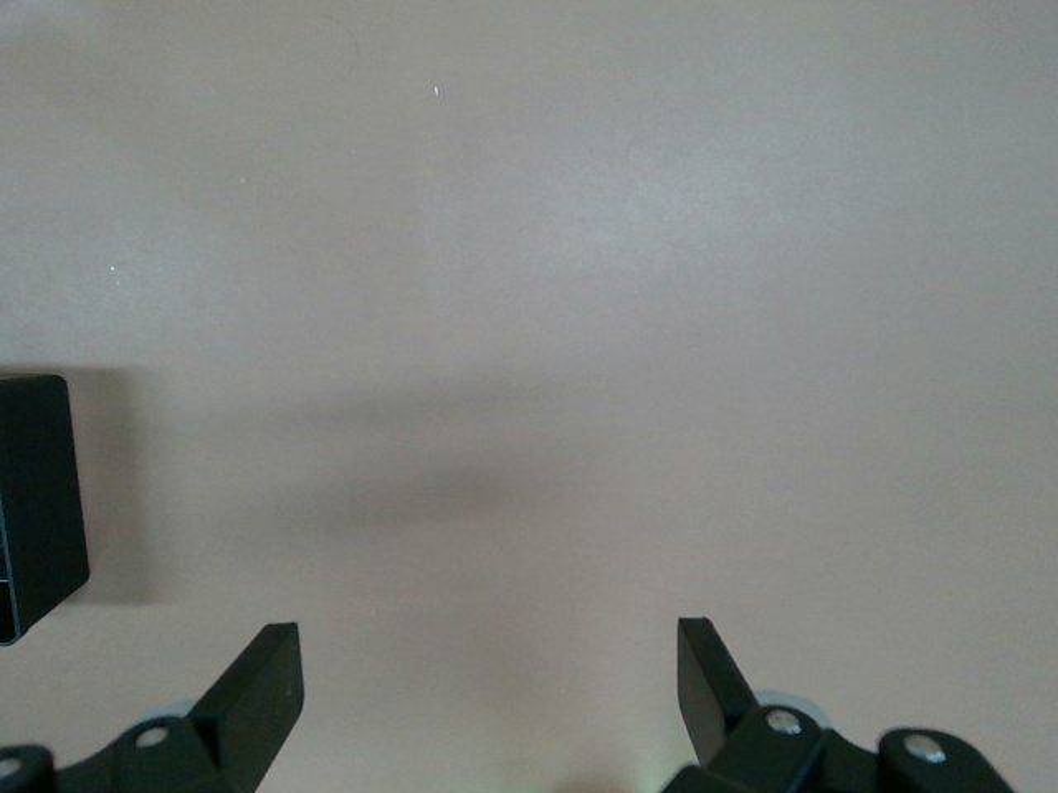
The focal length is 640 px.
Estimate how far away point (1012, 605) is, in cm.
63.3
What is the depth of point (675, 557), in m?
0.639
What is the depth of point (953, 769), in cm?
9.1
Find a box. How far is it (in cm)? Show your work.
Location: (37, 496)
Endpoints: (45, 374), (45, 615)
Size in pixels = 615 − 374 = 241 px
Actual size ≈ 22.4 cm
Distance = focal length × actual size ÷ size in pixels = 640 × 22.4 ÷ 241 = 59.5 cm
